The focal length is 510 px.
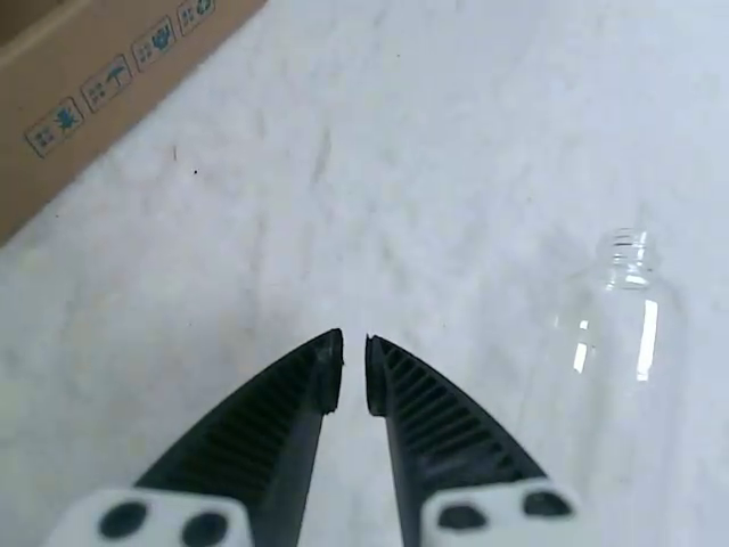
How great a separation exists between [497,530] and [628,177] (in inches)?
8.18

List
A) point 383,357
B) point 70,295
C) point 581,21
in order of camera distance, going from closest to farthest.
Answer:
1. point 383,357
2. point 70,295
3. point 581,21

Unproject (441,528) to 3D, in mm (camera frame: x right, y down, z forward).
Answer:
(9, 35, 72)

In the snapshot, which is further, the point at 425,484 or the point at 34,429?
the point at 34,429

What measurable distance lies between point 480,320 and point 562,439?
0.166 feet

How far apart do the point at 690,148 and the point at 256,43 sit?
211 mm

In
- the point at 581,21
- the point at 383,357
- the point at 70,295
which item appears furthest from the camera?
the point at 581,21

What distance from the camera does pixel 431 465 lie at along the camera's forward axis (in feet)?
0.291

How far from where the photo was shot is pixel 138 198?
7.55 inches

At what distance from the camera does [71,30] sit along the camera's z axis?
0.162 m

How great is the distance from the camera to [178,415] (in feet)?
0.548

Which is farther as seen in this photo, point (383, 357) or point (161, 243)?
point (161, 243)

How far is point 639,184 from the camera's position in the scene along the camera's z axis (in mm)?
235

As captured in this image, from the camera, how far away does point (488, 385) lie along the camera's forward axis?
0.616ft

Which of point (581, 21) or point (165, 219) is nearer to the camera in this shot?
point (165, 219)

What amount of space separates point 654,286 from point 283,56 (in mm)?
188

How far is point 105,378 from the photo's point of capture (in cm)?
16.7

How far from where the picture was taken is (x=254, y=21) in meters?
0.233

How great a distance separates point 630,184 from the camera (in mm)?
234

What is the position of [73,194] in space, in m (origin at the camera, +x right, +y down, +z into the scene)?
(-0.111, -0.029, 0.190)

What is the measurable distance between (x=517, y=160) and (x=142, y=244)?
15.8 centimetres

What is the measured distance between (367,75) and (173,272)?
0.122 meters

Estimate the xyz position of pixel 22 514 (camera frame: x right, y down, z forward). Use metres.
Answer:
(-0.103, 0.071, 0.149)
